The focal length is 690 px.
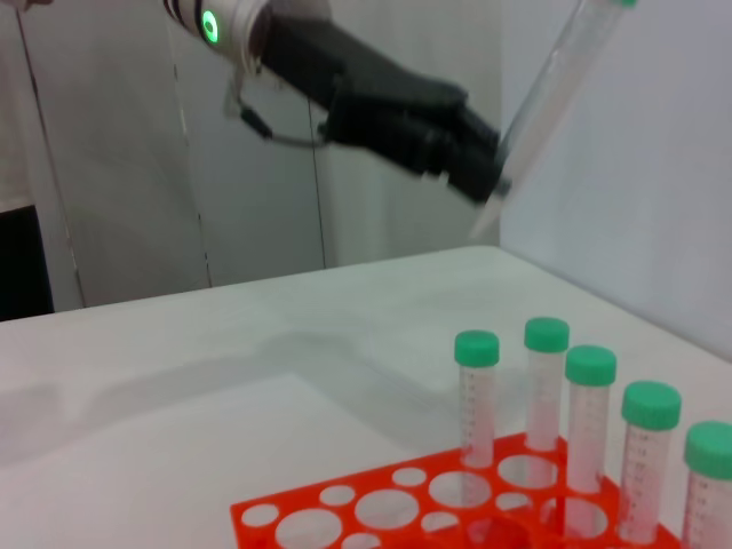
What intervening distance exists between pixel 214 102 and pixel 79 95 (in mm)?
330

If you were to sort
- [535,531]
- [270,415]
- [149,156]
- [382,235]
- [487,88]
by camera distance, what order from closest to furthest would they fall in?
[535,531] → [270,415] → [487,88] → [382,235] → [149,156]

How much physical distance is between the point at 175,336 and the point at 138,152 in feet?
4.290

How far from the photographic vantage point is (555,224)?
2.489 ft

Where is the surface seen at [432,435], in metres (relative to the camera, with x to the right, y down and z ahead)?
(0.041, 0.111, 0.482)

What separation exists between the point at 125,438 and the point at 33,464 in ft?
0.193

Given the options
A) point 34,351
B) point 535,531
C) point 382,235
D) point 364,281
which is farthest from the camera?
point 382,235

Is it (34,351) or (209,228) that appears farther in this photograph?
(209,228)

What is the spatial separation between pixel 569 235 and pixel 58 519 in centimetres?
54.3

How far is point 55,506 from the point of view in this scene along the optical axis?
16.75 inches

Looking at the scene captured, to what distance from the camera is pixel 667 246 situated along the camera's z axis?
1.977 ft

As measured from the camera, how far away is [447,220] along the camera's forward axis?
119.6 centimetres

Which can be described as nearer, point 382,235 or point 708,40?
point 708,40

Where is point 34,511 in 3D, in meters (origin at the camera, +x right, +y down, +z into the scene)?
(-0.204, 0.142, 0.420)

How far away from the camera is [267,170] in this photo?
1898mm

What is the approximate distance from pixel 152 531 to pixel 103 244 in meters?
1.634

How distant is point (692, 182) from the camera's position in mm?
565

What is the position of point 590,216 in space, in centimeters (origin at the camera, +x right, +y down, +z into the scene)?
(21.8, -6.0, 69.7)

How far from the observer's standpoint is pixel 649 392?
0.894 ft

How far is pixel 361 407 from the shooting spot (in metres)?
0.522

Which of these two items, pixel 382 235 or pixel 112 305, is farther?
pixel 382 235

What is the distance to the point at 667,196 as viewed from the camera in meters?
0.593

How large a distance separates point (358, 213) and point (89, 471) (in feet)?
4.055
